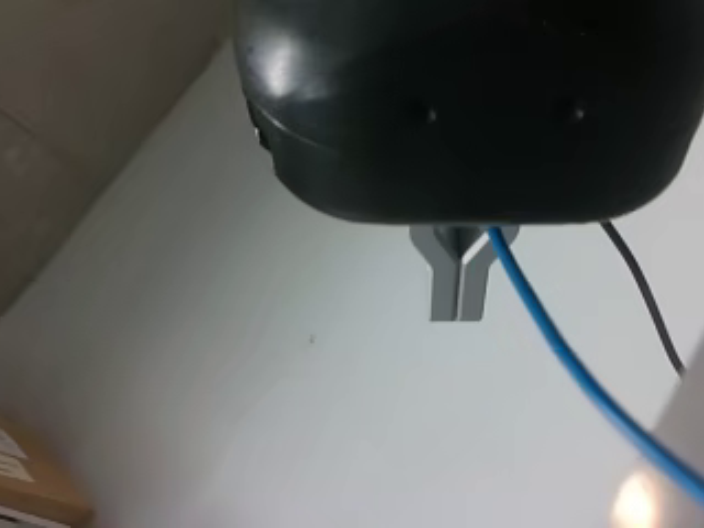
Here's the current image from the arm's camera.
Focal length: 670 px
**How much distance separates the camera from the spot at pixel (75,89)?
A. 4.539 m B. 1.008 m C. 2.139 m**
C. 2.139 m

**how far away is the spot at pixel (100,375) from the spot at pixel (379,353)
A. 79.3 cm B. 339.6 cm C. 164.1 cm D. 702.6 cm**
A. 79.3 cm

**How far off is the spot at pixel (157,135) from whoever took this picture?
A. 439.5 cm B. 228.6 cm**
B. 228.6 cm

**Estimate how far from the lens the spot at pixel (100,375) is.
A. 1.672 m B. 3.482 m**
A. 1.672 m

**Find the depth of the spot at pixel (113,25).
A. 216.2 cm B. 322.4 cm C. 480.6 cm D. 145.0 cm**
A. 216.2 cm

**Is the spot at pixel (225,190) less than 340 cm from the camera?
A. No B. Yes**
B. Yes

